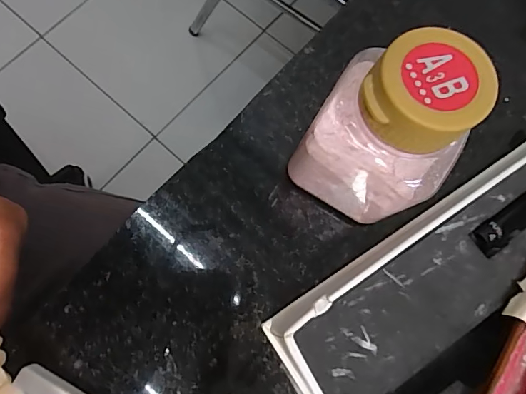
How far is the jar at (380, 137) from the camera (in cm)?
13.5
